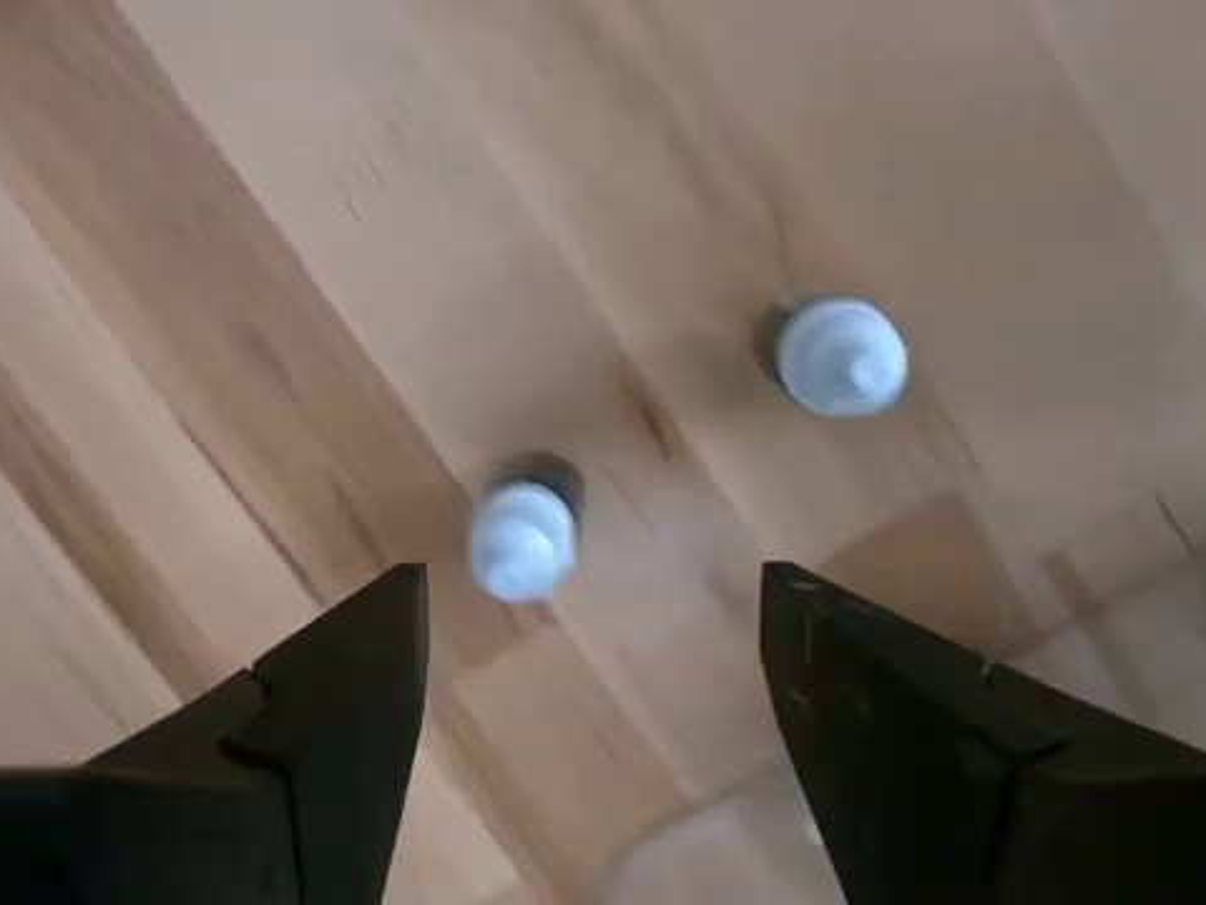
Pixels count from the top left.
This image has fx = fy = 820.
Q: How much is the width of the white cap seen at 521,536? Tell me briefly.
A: roughly 17 mm
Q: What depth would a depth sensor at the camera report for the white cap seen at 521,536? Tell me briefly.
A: The depth is 132 mm.
